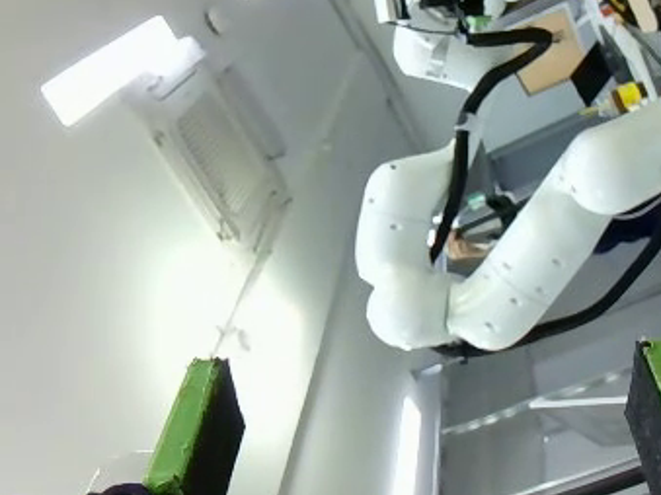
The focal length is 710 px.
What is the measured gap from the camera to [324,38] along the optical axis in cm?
527.0

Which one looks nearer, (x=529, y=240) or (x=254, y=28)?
(x=529, y=240)

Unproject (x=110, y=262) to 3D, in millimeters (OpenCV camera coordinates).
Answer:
(-754, 58, 2356)

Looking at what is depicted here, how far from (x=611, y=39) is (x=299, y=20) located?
9.020 ft

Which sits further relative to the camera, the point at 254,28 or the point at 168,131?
the point at 254,28

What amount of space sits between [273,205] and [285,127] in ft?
2.300

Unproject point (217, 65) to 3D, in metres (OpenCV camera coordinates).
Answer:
(-0.603, -0.945, 3.610)

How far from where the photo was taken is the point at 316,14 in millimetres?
5386

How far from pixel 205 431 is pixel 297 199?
3.611m

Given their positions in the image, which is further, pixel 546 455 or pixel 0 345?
pixel 546 455

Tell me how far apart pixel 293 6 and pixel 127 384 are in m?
3.577

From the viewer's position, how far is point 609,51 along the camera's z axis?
9.683ft

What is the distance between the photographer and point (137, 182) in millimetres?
2654

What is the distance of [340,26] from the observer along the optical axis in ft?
19.056

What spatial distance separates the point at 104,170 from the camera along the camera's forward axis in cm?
250.4

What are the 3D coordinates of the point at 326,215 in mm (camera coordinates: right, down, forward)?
(-23, -176, 3912)

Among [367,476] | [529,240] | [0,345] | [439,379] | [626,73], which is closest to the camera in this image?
[529,240]

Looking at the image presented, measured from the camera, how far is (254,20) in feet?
13.895

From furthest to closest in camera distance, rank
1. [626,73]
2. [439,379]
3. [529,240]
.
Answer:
1. [439,379]
2. [626,73]
3. [529,240]

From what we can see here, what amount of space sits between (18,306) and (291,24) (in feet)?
11.161

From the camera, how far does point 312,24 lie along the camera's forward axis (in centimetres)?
514.4

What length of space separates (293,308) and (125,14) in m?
1.536

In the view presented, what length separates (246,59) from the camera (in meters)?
3.938
